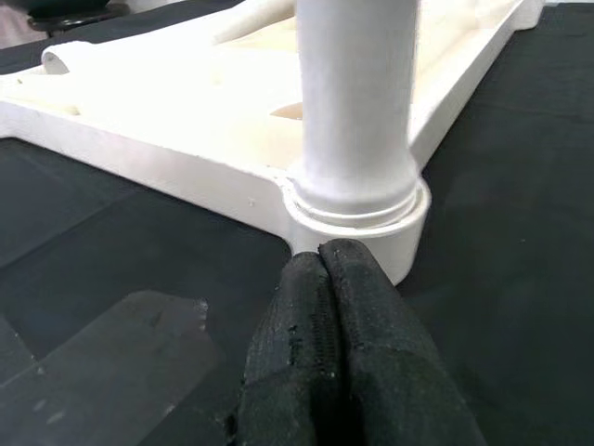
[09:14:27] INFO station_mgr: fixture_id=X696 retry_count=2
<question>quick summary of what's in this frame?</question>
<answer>Two dark gripper fingers point at the corner of a white frame with an upright round post, resting on a black surface.</answer>
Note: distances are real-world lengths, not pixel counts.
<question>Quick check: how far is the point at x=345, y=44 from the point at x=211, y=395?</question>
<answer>0.108 m</answer>
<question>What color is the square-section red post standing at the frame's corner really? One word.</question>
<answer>White</answer>
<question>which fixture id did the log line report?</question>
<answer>X696</answer>
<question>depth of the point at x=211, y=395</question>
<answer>0.116 m</answer>
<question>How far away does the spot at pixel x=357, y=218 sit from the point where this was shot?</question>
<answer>0.121 m</answer>
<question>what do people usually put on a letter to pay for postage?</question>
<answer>A stamp</answer>
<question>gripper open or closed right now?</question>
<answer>Closed, fingertips together</answer>
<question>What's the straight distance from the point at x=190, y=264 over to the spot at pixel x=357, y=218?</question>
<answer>0.081 m</answer>
